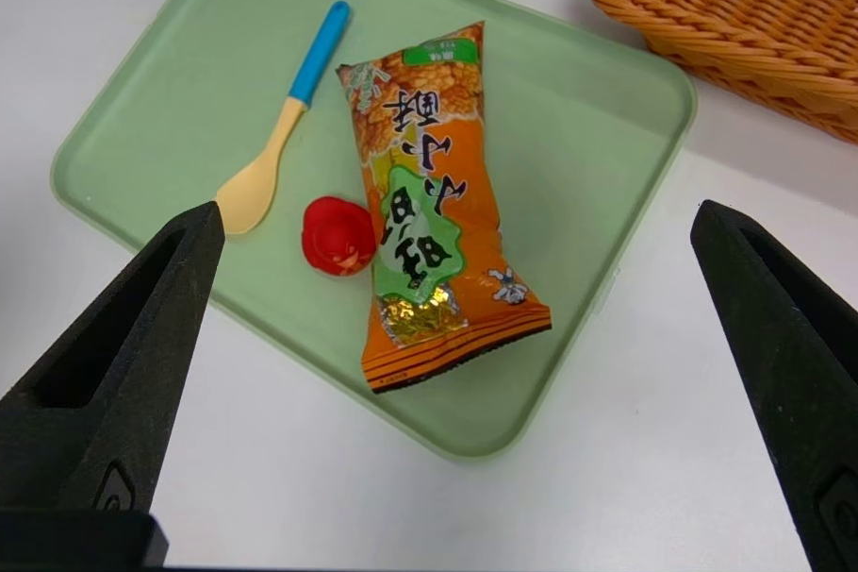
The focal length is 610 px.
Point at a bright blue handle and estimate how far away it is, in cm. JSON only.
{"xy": [333, 27], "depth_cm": 42.2}
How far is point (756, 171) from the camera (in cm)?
35.1
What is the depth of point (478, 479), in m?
0.33
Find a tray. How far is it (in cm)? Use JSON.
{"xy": [588, 100], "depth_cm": 38.4}
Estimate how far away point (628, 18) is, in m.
0.30
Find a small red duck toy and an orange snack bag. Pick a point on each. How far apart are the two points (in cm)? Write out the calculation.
Small red duck toy: pixel (337, 226), depth ≈ 35.8 cm
Orange snack bag: pixel (454, 303), depth ≈ 31.3 cm
Offset across the image ≈ 7.7 cm
Depth offset = 35.8 - 31.3 = 4.5 cm
Total distance = sqrt(offset across the image^2 + depth offset^2) = sqrt(7.7^2 + 4.5^2) = 8.9 cm
